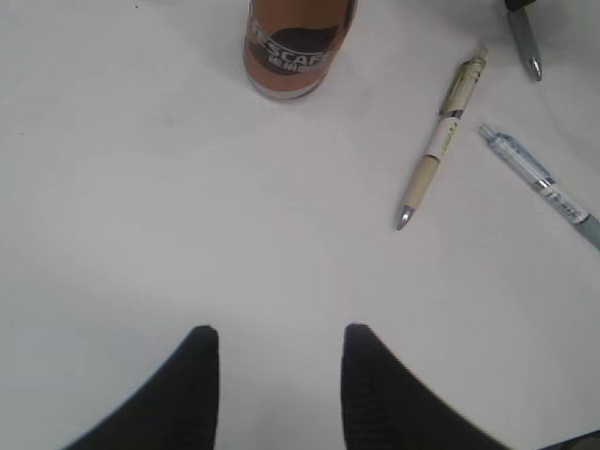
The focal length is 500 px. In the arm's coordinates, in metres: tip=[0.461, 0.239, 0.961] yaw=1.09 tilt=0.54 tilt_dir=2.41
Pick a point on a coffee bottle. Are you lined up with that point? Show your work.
Coffee bottle: pixel (295, 36)
Going straight down, the gripper lands at: (229, 327)
Offset right in the picture ≈ 0.026 m
Offset up in the picture ≈ 0.153 m
Picture right, in the arm's axes = (cos(yaw), sin(yaw)) = (cos(1.09), sin(1.09)) = (0.462, 0.887)
Picture up, in the arm's axes = (-sin(yaw), cos(yaw)) = (-0.887, 0.462)
Move = offset right * picture right + offset up * picture up = 0.026 * (0.462, 0.887) + 0.153 * (-0.887, 0.462) = (-0.124, 0.094) m
Target = tip + move = (0.461, 0.239) + (-0.124, 0.094) = (0.337, 0.333) m
Distance to move = sqrt((-0.124)^2 + 0.094^2) = 0.156 m
Lined up (within 0.02 m)? 0.156 >= 0.02, so no
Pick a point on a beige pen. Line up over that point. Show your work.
Beige pen: pixel (469, 74)
Going straight down, the gripper lands at: (229, 327)
Offset right in the picture ≈ 0.162 m
Offset up in the picture ≈ 0.175 m
Picture right, in the arm's axes = (cos(yaw), sin(yaw)) = (cos(1.09), sin(1.09)) = (0.462, 0.887)
Picture up, in the arm's axes = (-sin(yaw), cos(yaw)) = (-0.887, 0.462)
Move = offset right * picture right + offset up * picture up = 0.162 * (0.462, 0.887) + 0.175 * (-0.887, 0.462) = (-0.080, 0.225) m
Target = tip + move = (0.461, 0.239) + (-0.080, 0.225) = (0.381, 0.464) m
Distance to move = sqrt((-0.080)^2 + 0.225^2) = 0.239 m
Lined up before the move (within 0.02 m)? 0.239 >= 0.02, so no
